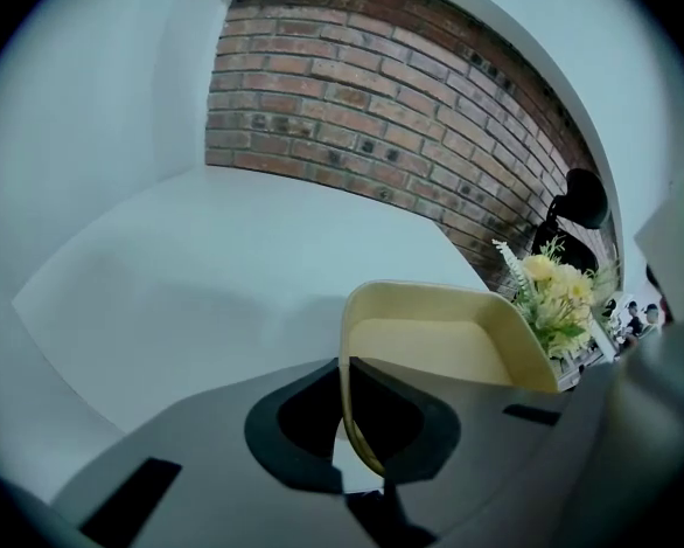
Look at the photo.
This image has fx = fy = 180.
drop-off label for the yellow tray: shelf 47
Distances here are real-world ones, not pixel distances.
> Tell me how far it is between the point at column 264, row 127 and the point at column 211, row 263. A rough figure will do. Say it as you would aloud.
eighteen inches
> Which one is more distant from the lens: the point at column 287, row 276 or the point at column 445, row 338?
the point at column 287, row 276
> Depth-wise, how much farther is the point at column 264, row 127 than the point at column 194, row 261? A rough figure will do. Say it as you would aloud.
nine inches
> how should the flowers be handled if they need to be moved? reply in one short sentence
lift them gently from below so the petals and stems don't get crushed.
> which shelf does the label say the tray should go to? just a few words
shelf 47
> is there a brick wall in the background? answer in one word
yes
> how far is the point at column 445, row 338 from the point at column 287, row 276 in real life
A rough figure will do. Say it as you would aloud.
seven inches
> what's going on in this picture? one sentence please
a gripper is holding the edge of a pale yellow open tray over a white surface, with a brick wall behind and a bunch of yellow and white flowers off to the right.
